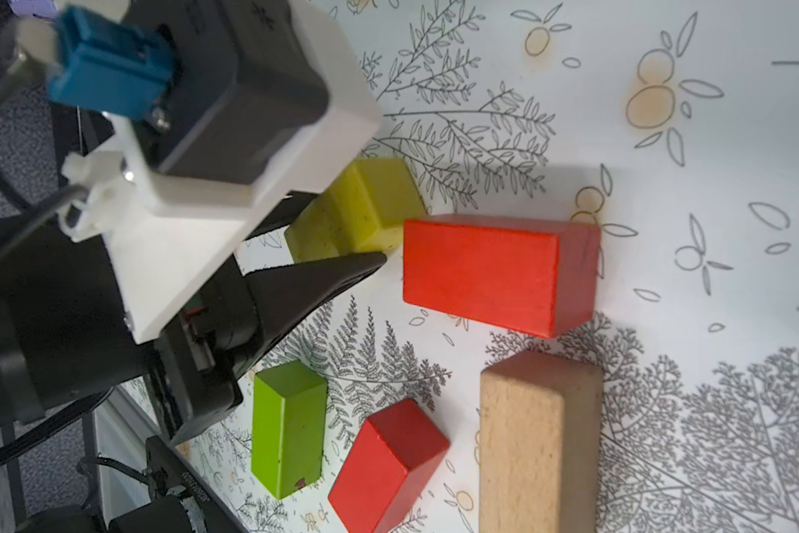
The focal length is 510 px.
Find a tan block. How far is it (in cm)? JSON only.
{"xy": [538, 392], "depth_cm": 15.1}
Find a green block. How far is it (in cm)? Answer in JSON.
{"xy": [287, 448], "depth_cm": 27.0}
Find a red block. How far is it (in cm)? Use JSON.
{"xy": [508, 272], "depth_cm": 15.2}
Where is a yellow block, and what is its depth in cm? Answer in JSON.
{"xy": [357, 215], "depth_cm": 20.1}
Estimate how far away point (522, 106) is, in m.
0.17
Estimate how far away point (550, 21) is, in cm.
16.2
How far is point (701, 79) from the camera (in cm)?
13.6
